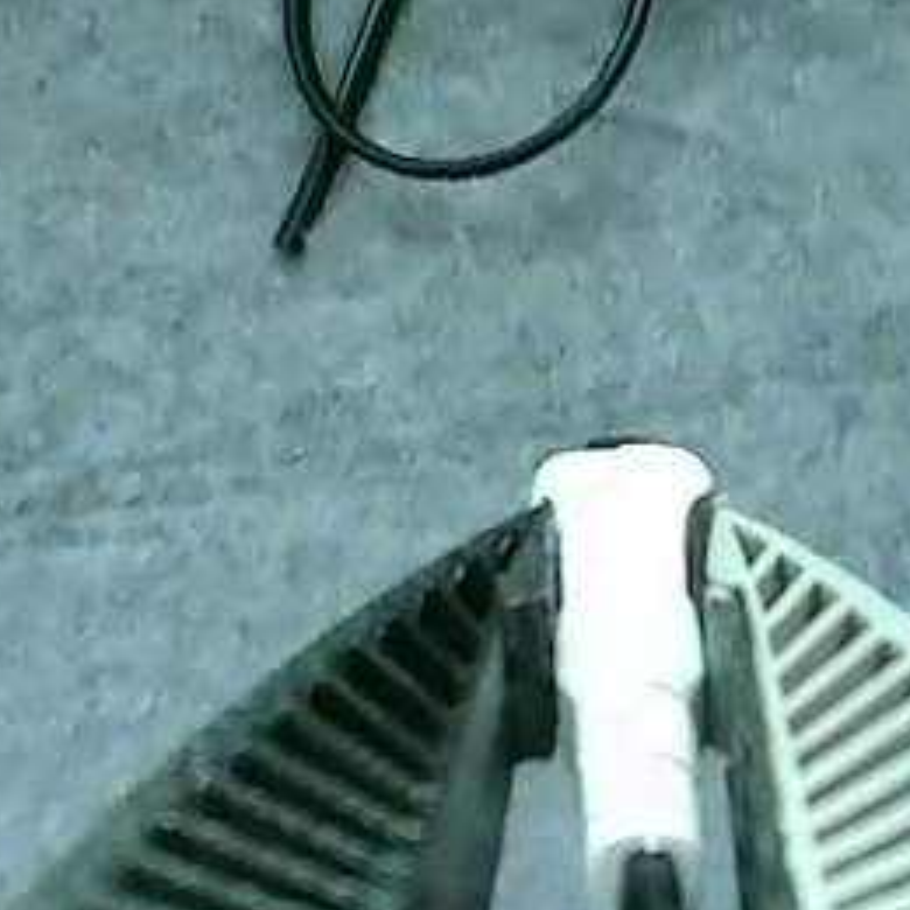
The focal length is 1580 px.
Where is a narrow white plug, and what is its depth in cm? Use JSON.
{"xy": [621, 505], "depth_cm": 13.7}
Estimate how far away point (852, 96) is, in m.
0.27
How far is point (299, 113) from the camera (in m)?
0.27
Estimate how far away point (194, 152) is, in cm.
26.4
